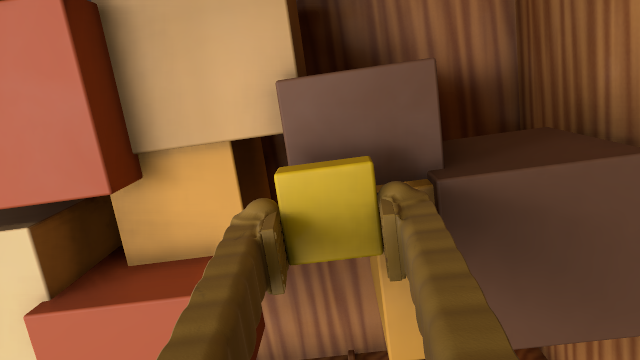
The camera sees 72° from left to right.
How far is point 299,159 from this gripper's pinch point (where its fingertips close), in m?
0.056

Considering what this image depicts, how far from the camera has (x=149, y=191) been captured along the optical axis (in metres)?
0.309

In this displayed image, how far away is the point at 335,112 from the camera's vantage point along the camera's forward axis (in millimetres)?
260

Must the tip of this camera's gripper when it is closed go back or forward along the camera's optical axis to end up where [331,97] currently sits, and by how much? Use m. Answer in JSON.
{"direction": "forward", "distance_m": 0.026}

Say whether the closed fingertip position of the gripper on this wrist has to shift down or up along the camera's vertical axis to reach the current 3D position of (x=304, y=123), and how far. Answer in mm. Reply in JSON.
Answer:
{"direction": "up", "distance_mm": 60}

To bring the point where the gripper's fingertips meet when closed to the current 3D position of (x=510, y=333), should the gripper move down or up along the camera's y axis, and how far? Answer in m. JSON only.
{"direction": "down", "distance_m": 0.065}

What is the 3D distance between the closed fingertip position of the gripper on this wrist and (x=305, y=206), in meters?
0.023

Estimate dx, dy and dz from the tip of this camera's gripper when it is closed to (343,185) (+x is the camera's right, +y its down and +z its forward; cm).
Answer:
(0.5, -2.4, -1.5)

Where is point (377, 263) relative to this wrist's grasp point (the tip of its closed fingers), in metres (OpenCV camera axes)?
(0.028, 0.024, 0.034)

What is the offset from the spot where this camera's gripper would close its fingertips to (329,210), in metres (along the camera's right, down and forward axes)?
(-0.002, -0.011, -0.012)

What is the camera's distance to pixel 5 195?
10.43 inches

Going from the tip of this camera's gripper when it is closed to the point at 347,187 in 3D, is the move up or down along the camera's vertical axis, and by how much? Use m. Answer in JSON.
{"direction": "up", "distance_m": 0.023}

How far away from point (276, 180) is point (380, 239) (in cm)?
6.1

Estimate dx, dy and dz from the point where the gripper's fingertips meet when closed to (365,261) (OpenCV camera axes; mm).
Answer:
(45, 66, 263)

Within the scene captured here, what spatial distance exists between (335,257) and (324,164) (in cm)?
4.8

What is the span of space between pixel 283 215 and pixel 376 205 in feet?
0.154

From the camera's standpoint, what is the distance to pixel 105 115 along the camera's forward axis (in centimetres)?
26.8

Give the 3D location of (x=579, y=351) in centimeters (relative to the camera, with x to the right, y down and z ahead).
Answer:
(23.3, 15.4, 39.2)

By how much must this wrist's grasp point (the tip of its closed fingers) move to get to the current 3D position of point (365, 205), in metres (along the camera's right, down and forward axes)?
(0.016, -0.014, -0.013)

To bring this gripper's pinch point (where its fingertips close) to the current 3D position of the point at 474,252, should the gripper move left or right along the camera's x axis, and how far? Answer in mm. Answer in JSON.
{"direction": "right", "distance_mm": 82}
